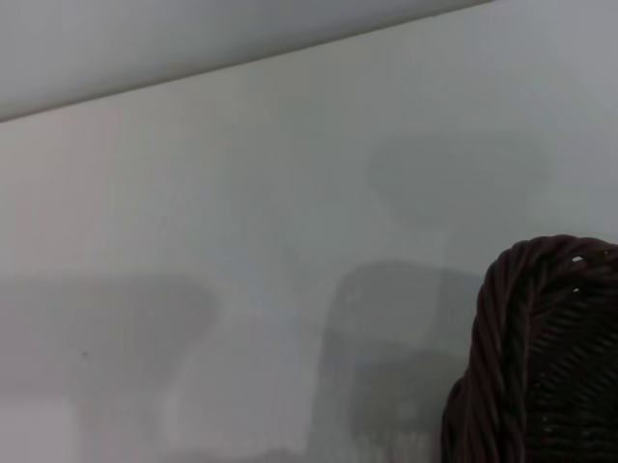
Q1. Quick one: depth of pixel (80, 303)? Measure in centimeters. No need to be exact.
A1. 26 centimeters

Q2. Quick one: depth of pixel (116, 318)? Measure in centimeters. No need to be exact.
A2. 26 centimeters

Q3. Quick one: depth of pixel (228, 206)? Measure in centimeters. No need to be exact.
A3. 30 centimeters

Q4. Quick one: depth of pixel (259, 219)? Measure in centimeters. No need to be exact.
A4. 30 centimeters

